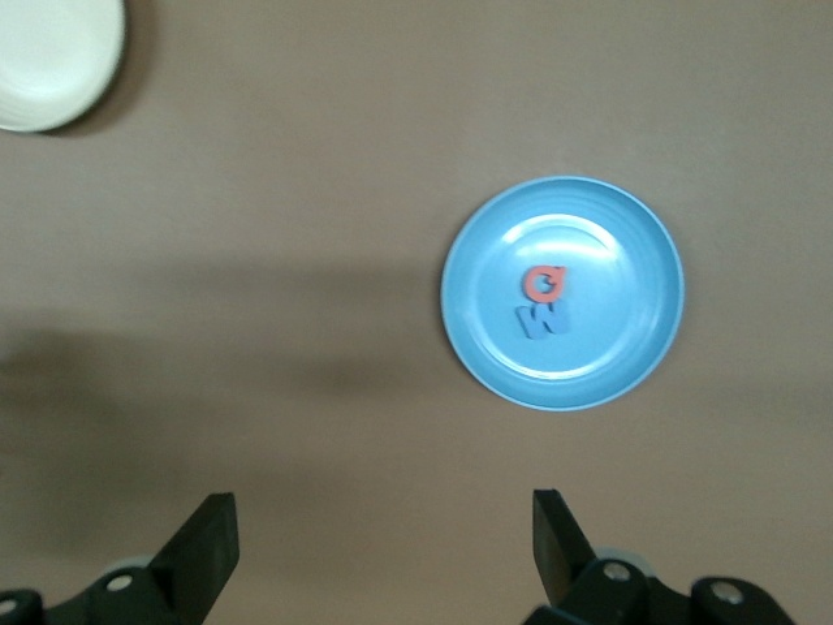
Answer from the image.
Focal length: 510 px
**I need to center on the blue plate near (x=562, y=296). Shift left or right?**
right

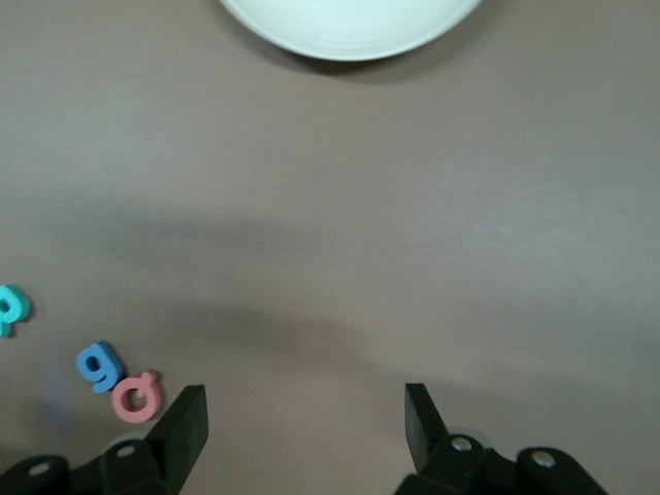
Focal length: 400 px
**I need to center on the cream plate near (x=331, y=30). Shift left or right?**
right

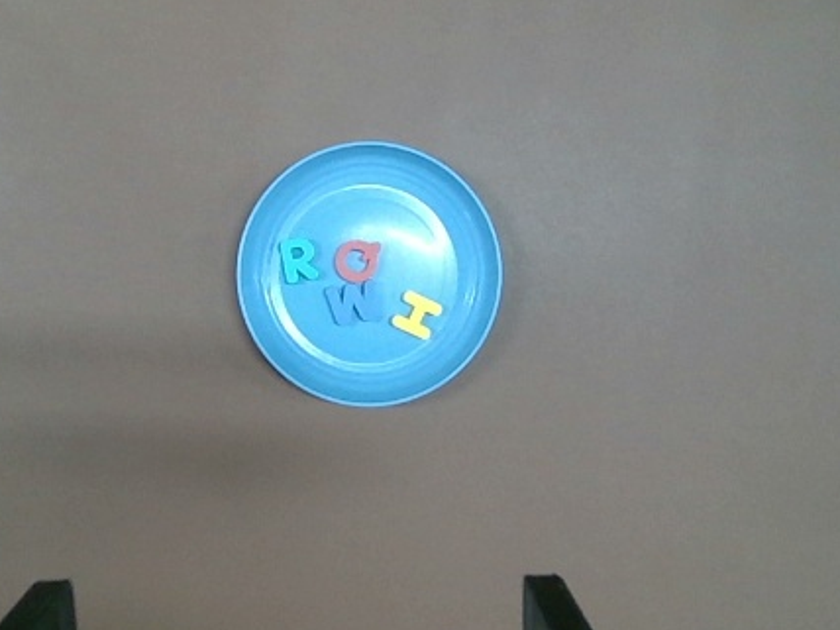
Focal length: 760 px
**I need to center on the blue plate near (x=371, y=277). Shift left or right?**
right

